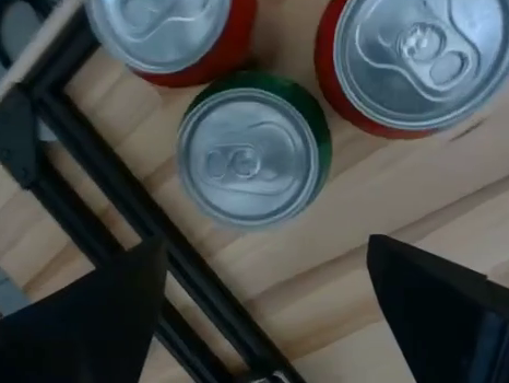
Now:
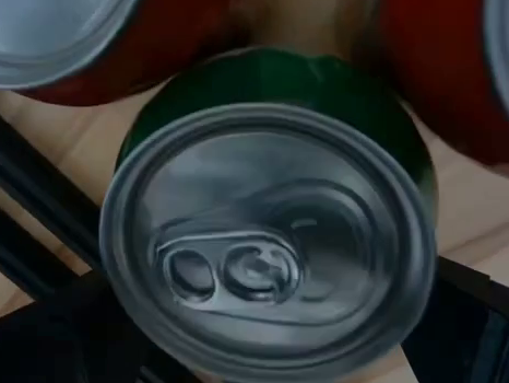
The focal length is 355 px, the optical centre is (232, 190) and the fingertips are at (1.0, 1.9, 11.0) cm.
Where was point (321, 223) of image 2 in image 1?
[272, 143]
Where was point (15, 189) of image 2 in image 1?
[84, 160]
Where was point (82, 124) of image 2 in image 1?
[139, 118]
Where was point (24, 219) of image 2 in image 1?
[83, 186]
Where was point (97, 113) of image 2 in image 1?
[151, 112]
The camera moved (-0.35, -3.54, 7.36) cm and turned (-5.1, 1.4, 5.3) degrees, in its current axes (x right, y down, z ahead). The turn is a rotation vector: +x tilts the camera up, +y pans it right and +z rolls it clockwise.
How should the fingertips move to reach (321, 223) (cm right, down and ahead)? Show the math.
Same point in image 1: (272, 143)
Lens distortion: small
Corrected for the turn = (272, 143) rotated by (5.1, -1.4, -5.3) degrees = (258, 107)
Parallax in y = 107 − 223 = -116 px
Pixels from centre = 107 − 190 = -83 px
Depth = (focal length × move down − pixels from centre × move ahead) / parallax = (355 × (-3.54) − (-83) × 7.36) / (-116) = (-1256.7 − (-610.88)) / (-116) = -645.82 / (-116) = 5.6 cm
Right of the camera = (x − centre x) × depth / focal length = (321 − 232) × 5.6 / 355 = 1.4 cm
Down from the camera = (y − centre y) × depth / focal length = (223 − 190) × 5.6 / 355 = 0.5 cm
From the fingertips = (right, down, depth) − fingertips = (1.4, 0.5, 5.6) − (1.0, 1.9, 11.0) = (0.4, -1.4, -5.4) cm
Between the fingers? no
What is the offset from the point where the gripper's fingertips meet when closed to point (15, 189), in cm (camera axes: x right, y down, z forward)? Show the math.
Same point in image 1: (84, 160)
Lens distortion: small
Corrected for the turn = (84, 160) rotated by (5.1, -1.4, -5.3) degrees = (69, 142)
Parallax in x = 69 − 15 = 54 px
Pixels from centre = 69 − 232 = -163 px
Depth = (focal length × move right − pixels from centre × move ahead) / parallax = (355 × (-0.35) − (-163) × 7.36) / 54 = (-124.25 − (-1199.68)) / 54 = 1075.43 / 54 = 19.9 cm
Right of the camera = (x − centre x) × depth / focal length = (15 − 232) × 19.9 / 355 = -12.2 cm
Down from the camera = (y − centre y) × depth / focal length = (189 − 190) × 19.9 / 355 = -0.1 cm
From the fingertips = (right, down, depth) − fingertips = (-12.2, -0.1, 19.9) − (1.0, 1.9, 11.0) = (-13.2, -2.0, 8.9) cm
Between the fingers? no
